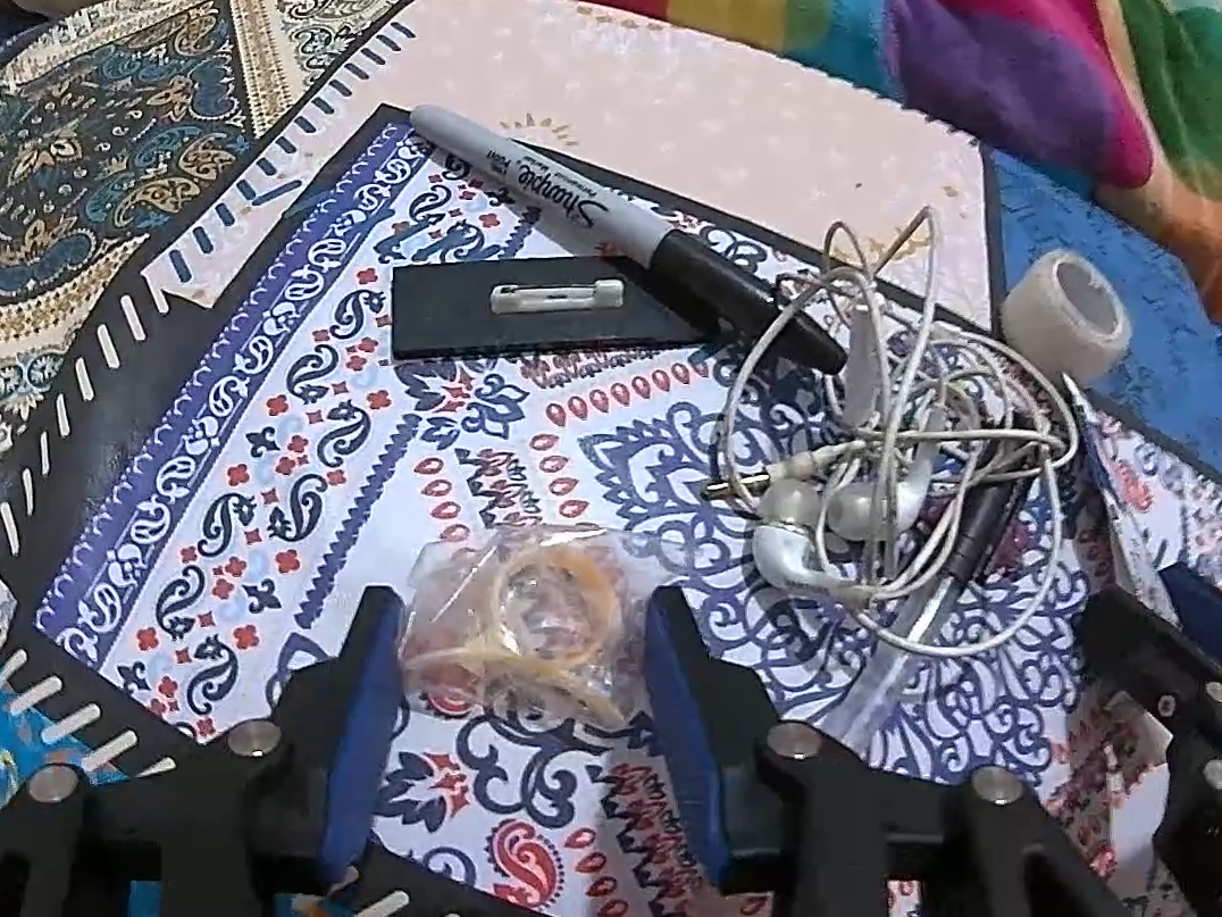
**For this image, determine the depth of the black marker at pixel x=617, y=230. No need to be exact. If something is missing from the image, reply "skip".**
6 inches.

**At which pixel can you see a tape roll, and how far away, in inches? If something is missing from the image, reply "skip".**
x=1065, y=315, 6 inches

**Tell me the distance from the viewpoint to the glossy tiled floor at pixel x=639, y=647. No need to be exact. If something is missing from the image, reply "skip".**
skip

**Find a black flat clip card. Give the pixel, then the depth in inches. If something is missing from the image, reply "skip".**
x=537, y=309, 6 inches

**At which pixel can you see a patterned bedsheet, and how far away, in inches? If something is missing from the image, reply "skip".**
x=253, y=440, 6 inches

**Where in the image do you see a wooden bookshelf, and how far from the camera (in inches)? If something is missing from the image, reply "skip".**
skip

